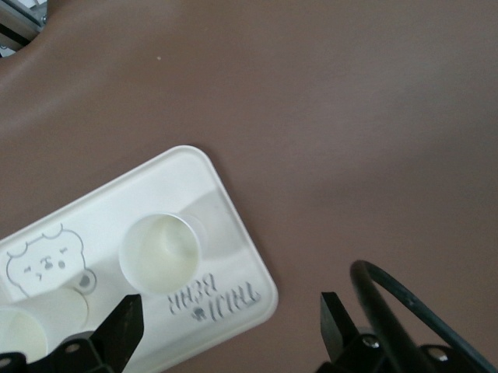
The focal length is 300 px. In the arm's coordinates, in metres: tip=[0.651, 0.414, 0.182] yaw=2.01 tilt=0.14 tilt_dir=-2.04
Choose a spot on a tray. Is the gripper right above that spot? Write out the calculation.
Tray: at (230, 295)
Going straight down, the gripper lands at: (254, 237)
Gap right in the image ≈ -0.029 m
Gap up in the image ≈ -0.068 m
Image right, in the arm's axes = (cos(yaw), sin(yaw)) = (cos(2.01), sin(2.01)) = (-0.425, 0.905)
Image up, in the arm's axes = (-sin(yaw), cos(yaw)) = (-0.905, -0.425)
Move = gap right * image right + gap up * image up = -0.029 * (-0.425, 0.905) + (-0.068) * (-0.905, -0.425) = (0.074, 0.003) m
Target = tip + move = (0.651, 0.414) + (0.074, 0.003) = (0.725, 0.417) m
Length of the move = sqrt(0.074^2 + 0.003^2) = 0.074 m
Lined up (within 0.02 m)? 0.074 >= 0.02, so no
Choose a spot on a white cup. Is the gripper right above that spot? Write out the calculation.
White cup: at (159, 250)
Going straight down, the gripper lands at: (254, 237)
Gap right in the image ≈ -0.112 m
Gap up in the image ≈ -0.015 m
Image right, in the arm's axes = (cos(yaw), sin(yaw)) = (cos(2.01), sin(2.01)) = (-0.425, 0.905)
Image up, in the arm's axes = (-sin(yaw), cos(yaw)) = (-0.905, -0.425)
Move = gap right * image right + gap up * image up = -0.112 * (-0.425, 0.905) + (-0.015) * (-0.905, -0.425) = (0.061, -0.095) m
Target = tip + move = (0.651, 0.414) + (0.061, -0.095) = (0.712, 0.319) m
Length of the move = sqrt(0.061^2 + (-0.095)^2) = 0.113 m
Lined up (within 0.02 m)? 0.113 >= 0.02, so no
